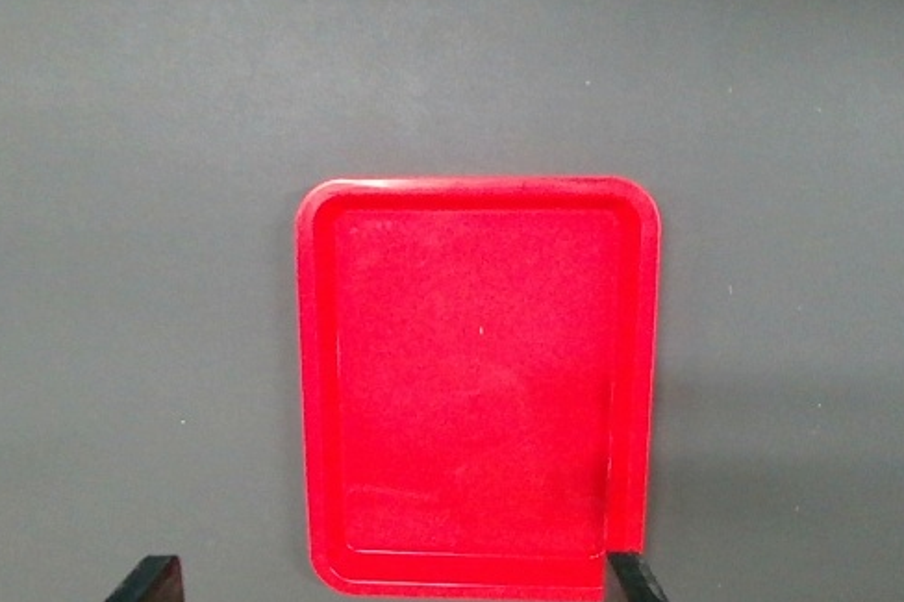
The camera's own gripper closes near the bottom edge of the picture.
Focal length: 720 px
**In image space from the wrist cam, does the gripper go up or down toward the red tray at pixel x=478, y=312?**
up

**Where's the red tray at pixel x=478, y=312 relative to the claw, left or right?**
right

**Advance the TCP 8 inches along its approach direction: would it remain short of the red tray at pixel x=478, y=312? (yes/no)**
Yes.

